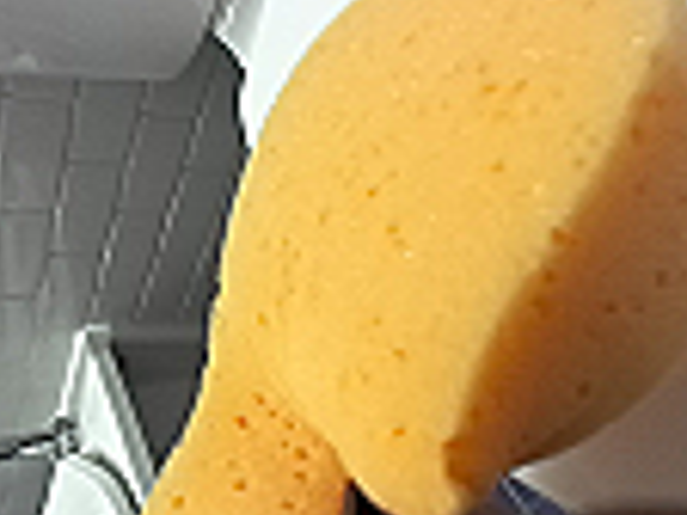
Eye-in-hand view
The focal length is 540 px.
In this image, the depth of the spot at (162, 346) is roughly 0.94 meters.
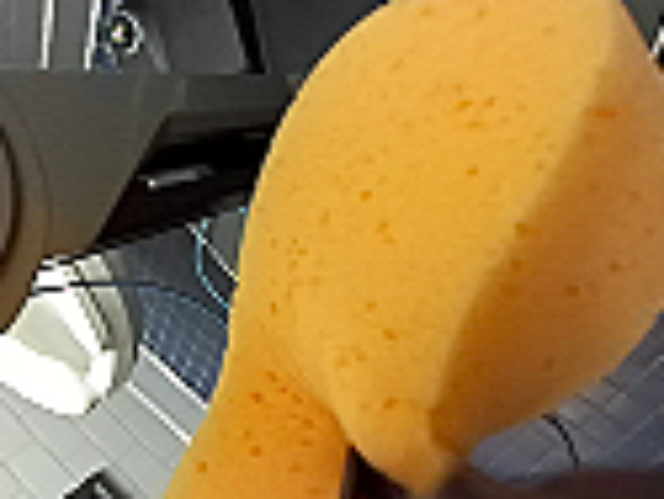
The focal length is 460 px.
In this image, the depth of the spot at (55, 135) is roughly 0.19 meters.
